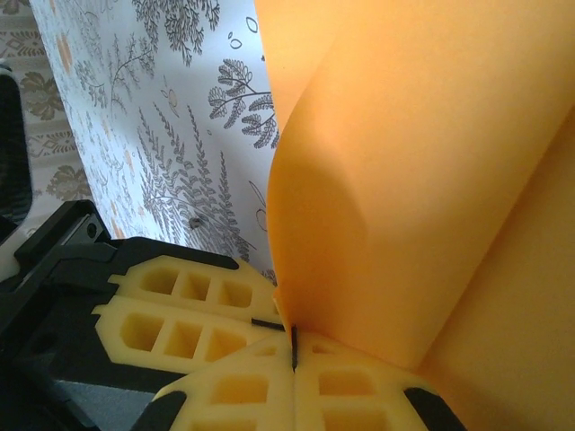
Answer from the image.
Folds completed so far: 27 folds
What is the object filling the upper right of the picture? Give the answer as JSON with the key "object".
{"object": "folded orange paper"}

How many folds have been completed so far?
27 folds

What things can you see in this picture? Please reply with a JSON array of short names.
["orange paper", "yellow and black gripper fingers", "white cloth with plant drawings", "beige patterned fabric", "black object at the left edge"]

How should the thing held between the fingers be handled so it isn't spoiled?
Grip it lightly to avoid creasing it.

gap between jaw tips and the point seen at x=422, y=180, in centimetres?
approximately 5.9cm

